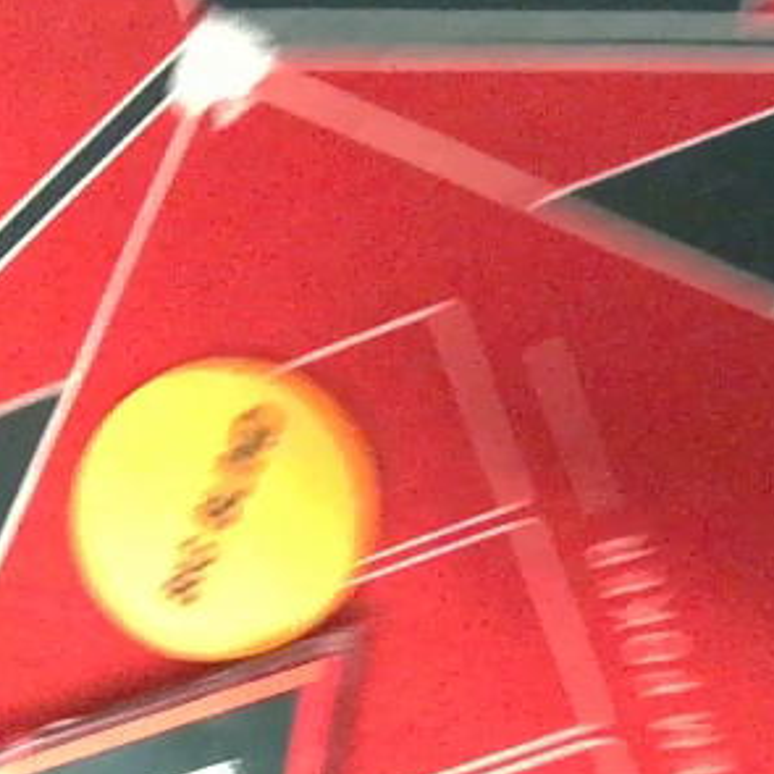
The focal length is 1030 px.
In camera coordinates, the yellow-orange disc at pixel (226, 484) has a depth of 168 millimetres.
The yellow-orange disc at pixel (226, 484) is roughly 51 millimetres across.
